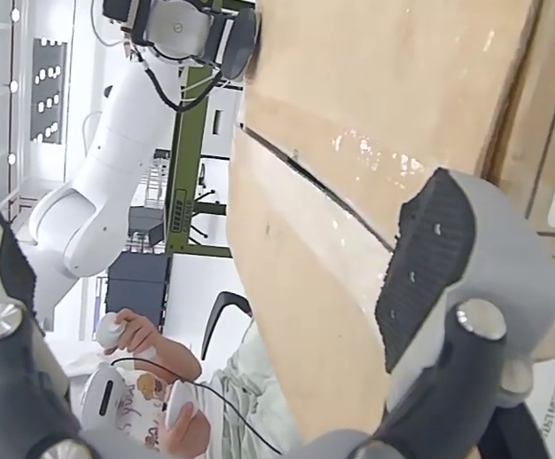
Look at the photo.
I'd like the distance from the camera to the point at [537, 180].
10.0 centimetres
checking depth order, the point at [274, 210] or the point at [12, 439] nearer the camera?
the point at [12, 439]
Tell me the distance between the point at [456, 9] and the point at [50, 72].
695.5 centimetres
Looking at this photo, is the point at [313, 273] or the point at [50, 72] farther from where the picture was taken?
the point at [50, 72]
What's the z-distance of the point at [456, 9] from the camera?
11.1 centimetres
Range to the point at [34, 118]?
587.4 centimetres
